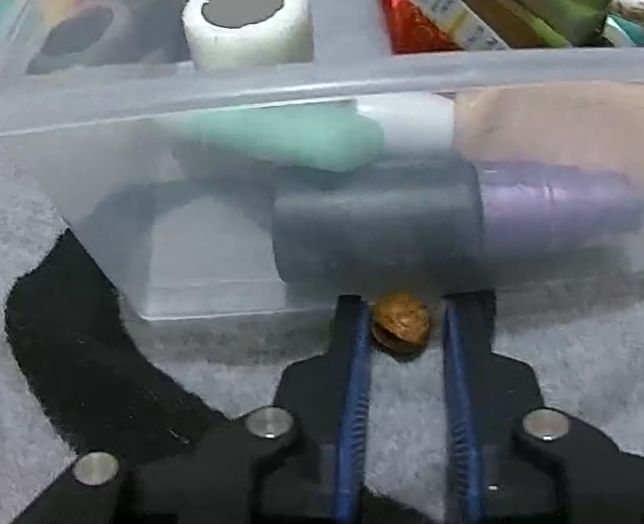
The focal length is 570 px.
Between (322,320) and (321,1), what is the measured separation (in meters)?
0.129

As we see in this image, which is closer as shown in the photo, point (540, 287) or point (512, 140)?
point (512, 140)

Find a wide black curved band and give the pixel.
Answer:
[76, 370]

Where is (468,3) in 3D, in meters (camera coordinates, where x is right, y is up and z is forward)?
(0.036, 0.064, 0.128)

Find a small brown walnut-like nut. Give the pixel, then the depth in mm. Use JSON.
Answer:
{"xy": [402, 319], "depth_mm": 123}

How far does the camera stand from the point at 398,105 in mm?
74

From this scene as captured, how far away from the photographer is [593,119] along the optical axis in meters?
0.078

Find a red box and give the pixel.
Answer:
[402, 7]

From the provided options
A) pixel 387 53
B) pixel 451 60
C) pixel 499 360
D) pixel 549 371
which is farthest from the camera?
pixel 387 53

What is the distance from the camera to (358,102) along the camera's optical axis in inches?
2.87

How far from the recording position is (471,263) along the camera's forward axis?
0.118 metres

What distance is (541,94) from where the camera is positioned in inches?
2.85

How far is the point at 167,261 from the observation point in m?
0.110

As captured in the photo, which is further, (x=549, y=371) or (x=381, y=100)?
(x=549, y=371)

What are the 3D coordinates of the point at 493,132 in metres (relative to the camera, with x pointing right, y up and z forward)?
(0.025, 0.019, 0.080)

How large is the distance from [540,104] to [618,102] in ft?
0.043

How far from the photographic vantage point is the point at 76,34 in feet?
0.344

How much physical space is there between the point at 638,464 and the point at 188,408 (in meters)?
0.087

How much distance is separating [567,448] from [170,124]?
72 mm

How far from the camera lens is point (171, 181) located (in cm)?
8.7
